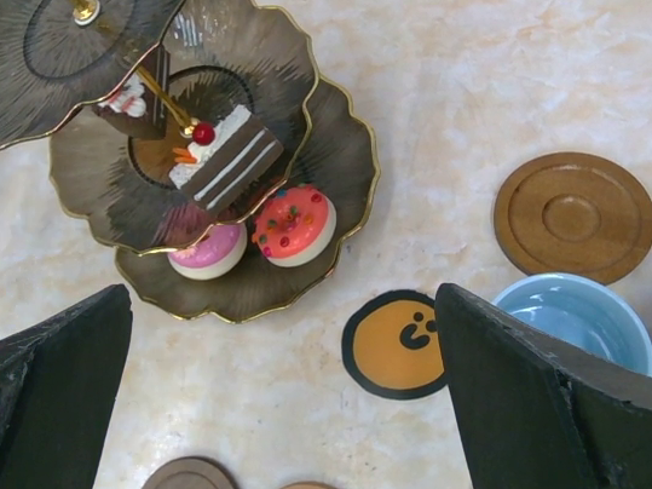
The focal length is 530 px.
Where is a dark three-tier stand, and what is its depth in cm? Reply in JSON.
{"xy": [277, 82], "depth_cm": 35.4}
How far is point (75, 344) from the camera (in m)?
0.11
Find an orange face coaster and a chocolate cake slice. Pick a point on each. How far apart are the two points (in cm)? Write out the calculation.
Orange face coaster: pixel (398, 345), depth ≈ 39.4 cm
Chocolate cake slice: pixel (225, 159), depth ≈ 31.1 cm
Offset across the image ≈ 17.6 cm
Depth offset = 39.4 - 31.1 = 8.3 cm
Distance = √(offset across the image² + depth offset²) = √(17.6² + 8.3²) = 19.5 cm
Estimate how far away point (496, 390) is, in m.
0.11
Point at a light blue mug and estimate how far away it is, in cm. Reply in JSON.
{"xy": [576, 315], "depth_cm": 34.1}
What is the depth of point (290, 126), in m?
0.33
